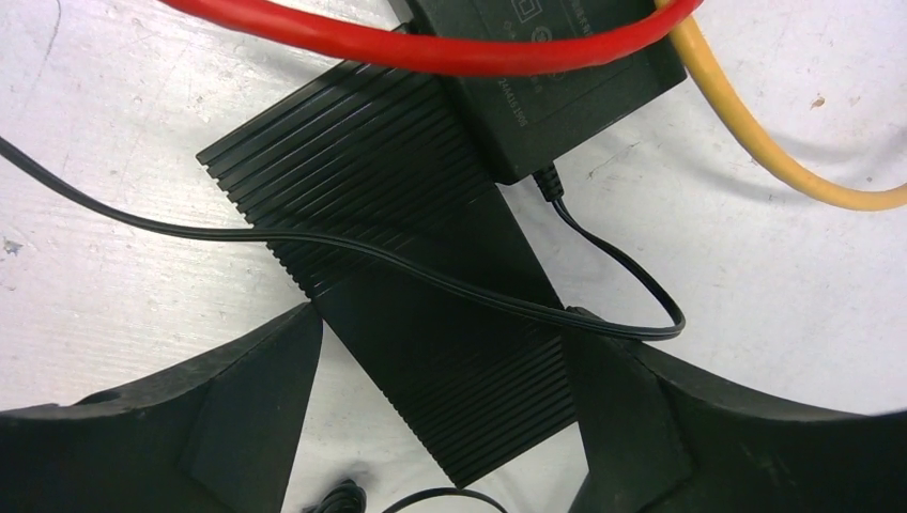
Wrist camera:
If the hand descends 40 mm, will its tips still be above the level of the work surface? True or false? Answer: false
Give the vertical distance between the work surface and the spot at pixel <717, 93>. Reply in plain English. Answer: It's 48 mm up.
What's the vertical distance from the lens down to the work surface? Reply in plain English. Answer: It's 156 mm up.
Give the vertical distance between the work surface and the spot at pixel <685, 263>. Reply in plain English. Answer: It's 0 mm up.
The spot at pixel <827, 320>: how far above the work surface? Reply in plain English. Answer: Its height is 0 mm.
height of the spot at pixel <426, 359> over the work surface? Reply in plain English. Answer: Its height is 21 mm.
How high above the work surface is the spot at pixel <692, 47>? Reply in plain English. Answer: Its height is 47 mm.
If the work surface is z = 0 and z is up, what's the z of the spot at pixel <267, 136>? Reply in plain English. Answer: It's 27 mm up.
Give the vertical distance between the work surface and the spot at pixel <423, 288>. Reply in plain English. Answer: It's 26 mm up.
